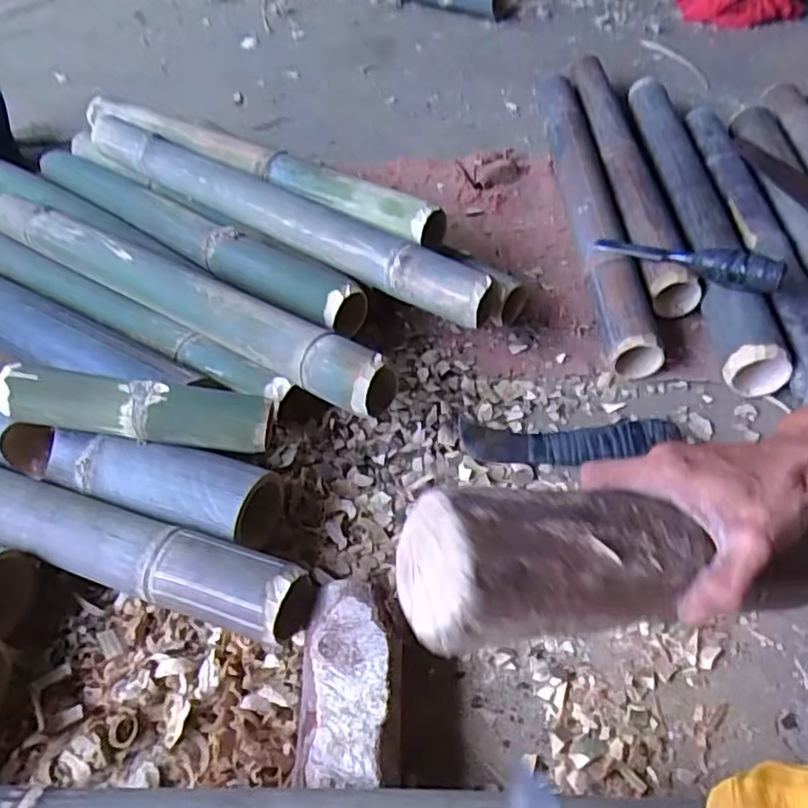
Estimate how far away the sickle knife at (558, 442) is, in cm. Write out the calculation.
Opposite edges: (458, 437), (683, 440)
Physical size across the line of sight ≈ 22.0 cm
Apparent size = sqrt((683 - 458)^2 + (440 - 437)^2) = 225 px
Focal length ≈ 630 px
Depth = focal length * physical size / apparent size = 630 * 22.0 / 225 = 61.6 cm
